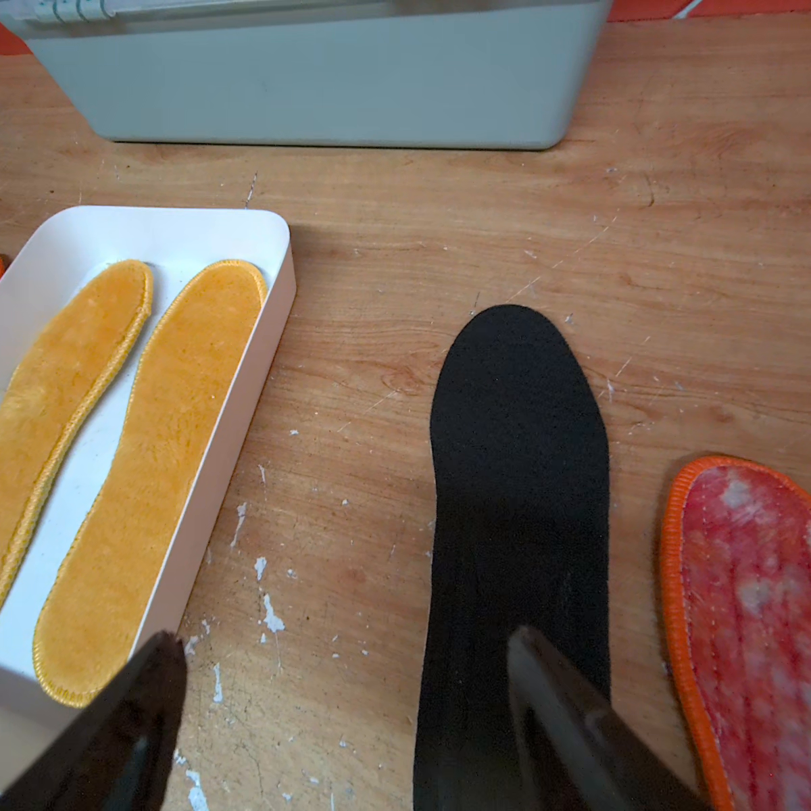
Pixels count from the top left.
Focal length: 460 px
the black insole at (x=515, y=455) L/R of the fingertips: right
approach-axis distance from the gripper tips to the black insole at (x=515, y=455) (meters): 0.119
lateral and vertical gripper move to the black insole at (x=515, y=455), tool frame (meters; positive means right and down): [0.080, 0.032]
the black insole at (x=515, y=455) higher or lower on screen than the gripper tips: higher
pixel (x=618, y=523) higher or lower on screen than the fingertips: higher
